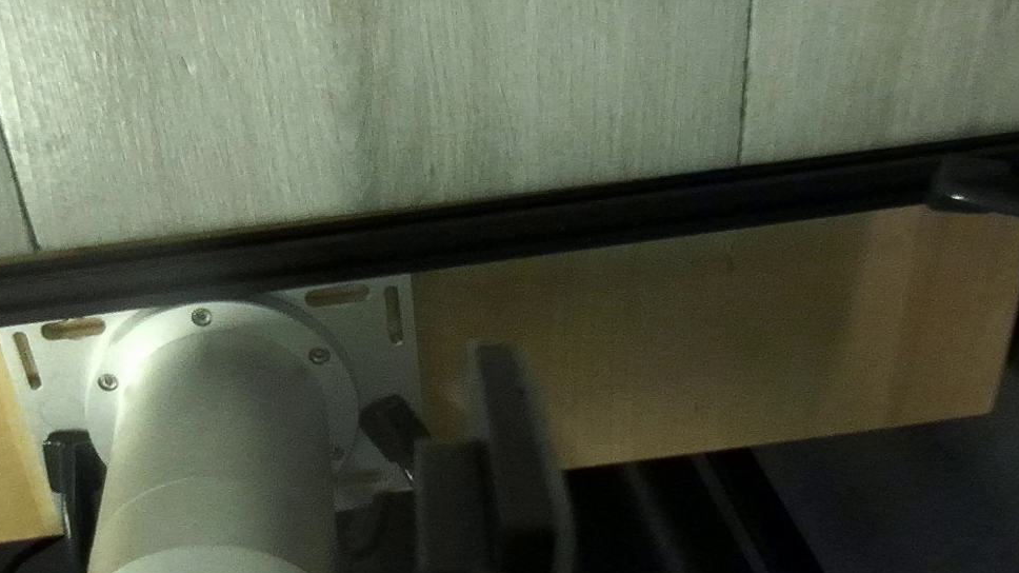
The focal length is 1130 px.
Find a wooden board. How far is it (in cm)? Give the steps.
Pixel: (787, 332)
Edge pixels: (423, 380), (1015, 302)
Apparent size = √((1015 − 423)² + (380 − 302)²) = 597 px
Actual size ≈ 28.5 cm
Distance from the camera = focal length × actual size / apparent size = 1130 × 28.5 / 597 = 53.9 cm
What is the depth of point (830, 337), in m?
0.544
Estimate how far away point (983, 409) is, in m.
0.578
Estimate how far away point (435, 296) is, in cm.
51.4
